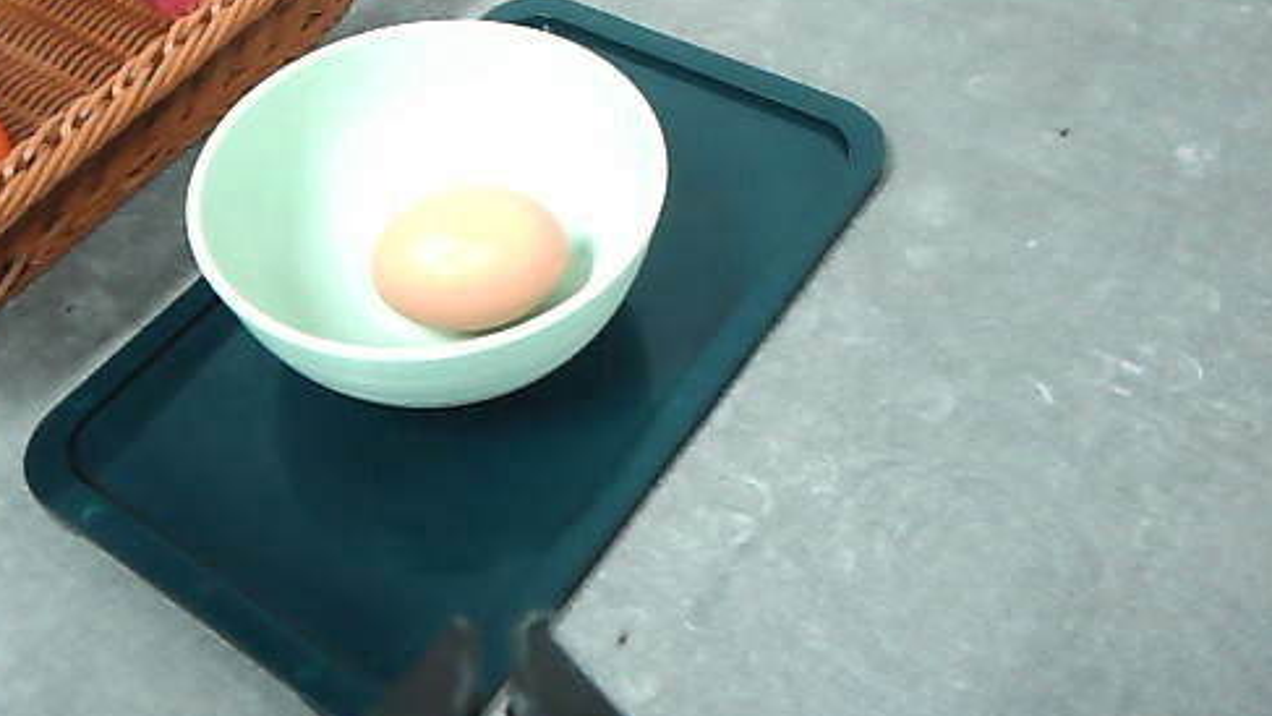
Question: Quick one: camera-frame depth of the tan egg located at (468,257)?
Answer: 13.0in

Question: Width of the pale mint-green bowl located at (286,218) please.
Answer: 5.0in

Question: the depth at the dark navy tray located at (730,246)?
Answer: 15.1in

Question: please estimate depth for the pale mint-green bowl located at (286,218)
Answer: 14.0in

